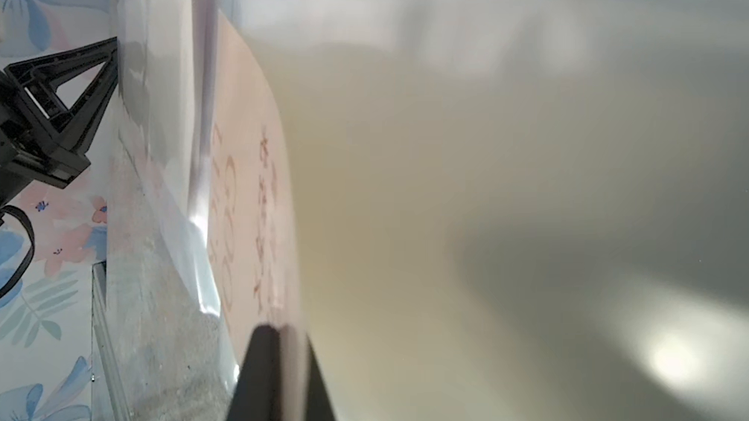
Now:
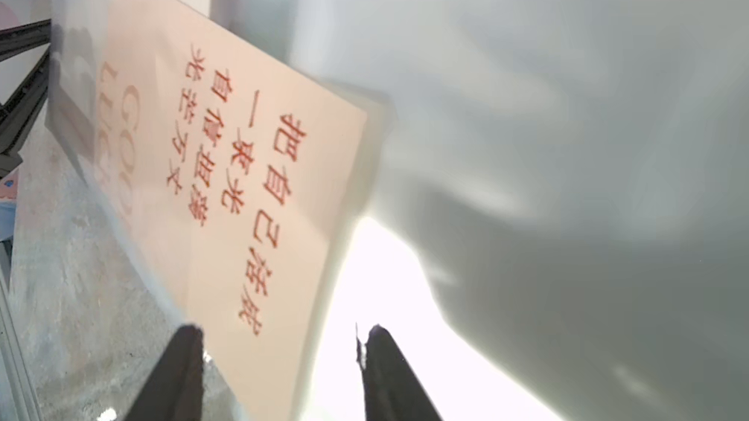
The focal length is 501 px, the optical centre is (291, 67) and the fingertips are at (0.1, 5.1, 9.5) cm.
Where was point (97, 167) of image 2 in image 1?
[153, 189]
